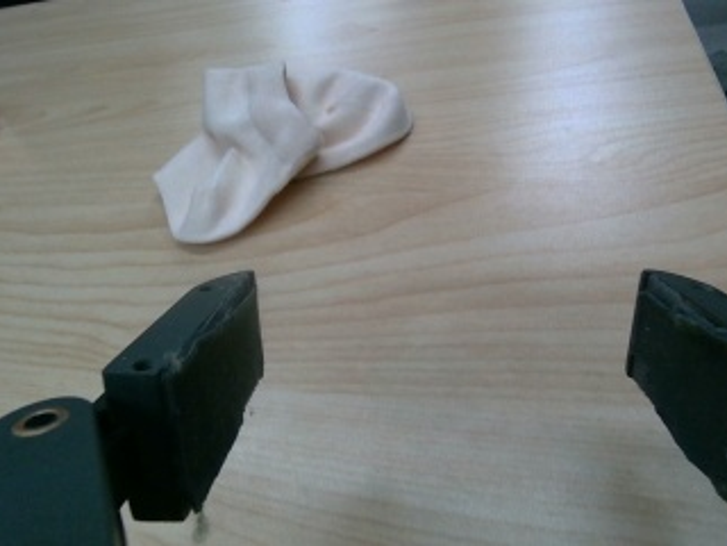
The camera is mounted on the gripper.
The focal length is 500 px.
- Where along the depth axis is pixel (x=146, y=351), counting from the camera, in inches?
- Pixel (x=146, y=351) sits about 2.8in away.
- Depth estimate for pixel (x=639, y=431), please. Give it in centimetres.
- Roughly 11.2cm.
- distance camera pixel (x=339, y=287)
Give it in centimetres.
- Roughly 16.9cm.
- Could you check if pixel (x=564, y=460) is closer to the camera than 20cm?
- Yes
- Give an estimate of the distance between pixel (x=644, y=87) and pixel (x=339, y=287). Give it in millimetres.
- 156mm or so.
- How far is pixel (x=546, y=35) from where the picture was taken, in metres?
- About 0.250m from the camera.
